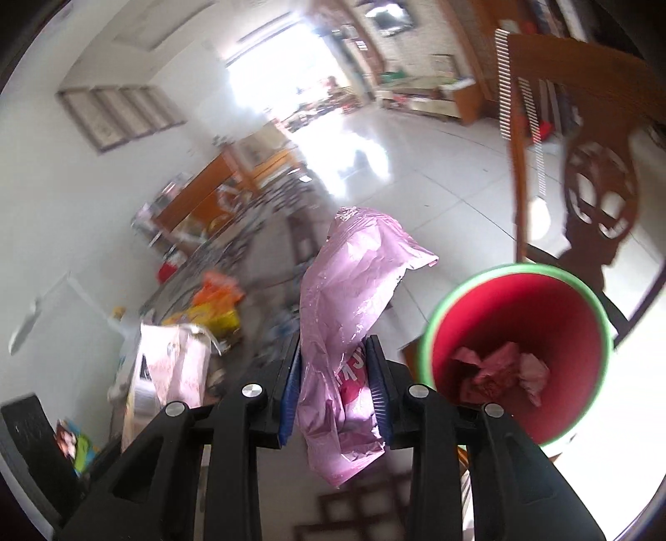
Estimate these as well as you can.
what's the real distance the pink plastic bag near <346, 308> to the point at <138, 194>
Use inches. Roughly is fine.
69 in
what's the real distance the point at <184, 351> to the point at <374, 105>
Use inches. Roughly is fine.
187 in
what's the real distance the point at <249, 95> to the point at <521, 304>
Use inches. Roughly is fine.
158 in
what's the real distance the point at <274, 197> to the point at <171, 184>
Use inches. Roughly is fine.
54 in
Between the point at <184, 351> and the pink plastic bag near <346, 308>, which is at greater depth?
The point at <184, 351>
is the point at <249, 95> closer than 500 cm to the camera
Yes
